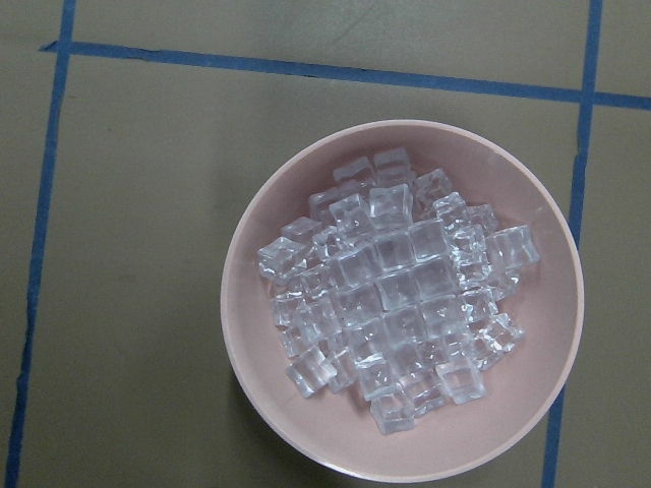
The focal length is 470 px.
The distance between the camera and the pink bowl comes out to 29.8 centimeters.
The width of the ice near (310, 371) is 2.5 centimeters.
